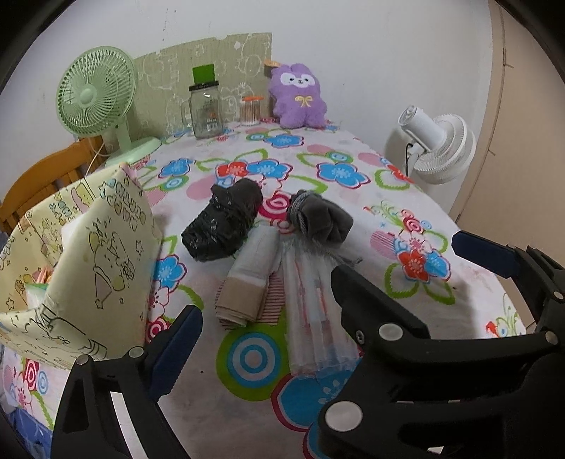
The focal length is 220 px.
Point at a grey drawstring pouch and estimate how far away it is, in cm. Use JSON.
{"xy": [317, 217], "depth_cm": 17.3}
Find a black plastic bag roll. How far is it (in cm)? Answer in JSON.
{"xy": [221, 226], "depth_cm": 18.5}
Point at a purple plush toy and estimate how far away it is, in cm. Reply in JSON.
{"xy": [298, 96], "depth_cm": 43.8}
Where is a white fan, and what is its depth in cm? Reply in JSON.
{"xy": [434, 144], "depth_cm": 52.8}
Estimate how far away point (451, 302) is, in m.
0.154
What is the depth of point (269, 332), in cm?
14.8
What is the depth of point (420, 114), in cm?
47.5
